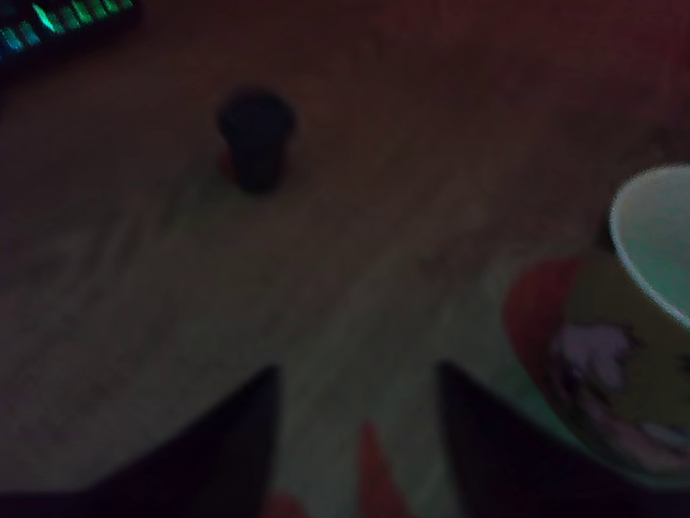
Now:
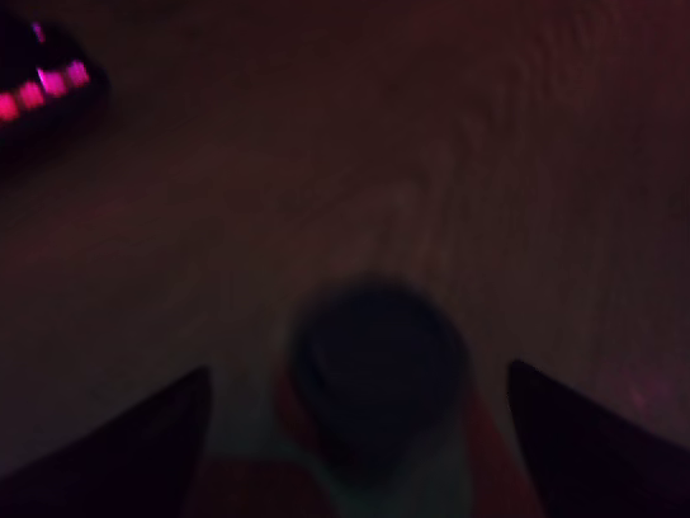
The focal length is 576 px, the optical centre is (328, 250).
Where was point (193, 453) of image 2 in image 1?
on the gripper
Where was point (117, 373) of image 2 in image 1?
[163, 190]
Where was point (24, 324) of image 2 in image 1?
[120, 171]
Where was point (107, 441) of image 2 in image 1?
on the gripper
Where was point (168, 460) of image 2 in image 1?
on the gripper
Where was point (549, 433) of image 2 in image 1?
on the gripper
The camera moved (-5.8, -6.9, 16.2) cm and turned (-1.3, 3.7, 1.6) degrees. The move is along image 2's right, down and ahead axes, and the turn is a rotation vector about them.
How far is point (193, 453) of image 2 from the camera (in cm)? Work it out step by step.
Same point in image 1: it moves with the camera, so can't triangulate
Estimated depth ≈ 12.0 cm
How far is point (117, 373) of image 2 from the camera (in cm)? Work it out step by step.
Same point in image 1: (163, 190)
Lens distortion: small
With the camera's turn undone = (163, 190) rotated by (1.3, -3.7, -1.6) degrees = (120, 181)
Parallax in y = 181 - 373 = -192 px
Pixels from centre = 181 - 250 = -69 px
Depth = (focal length * move down - pixels from centre * move ahead) / parallax = (576 * (-6.9) - (-69) * 16.2) / (-192) = (-3974.4 - (-1117.8)) / (-192) = -2856.6 / (-192) = 14.9 cm
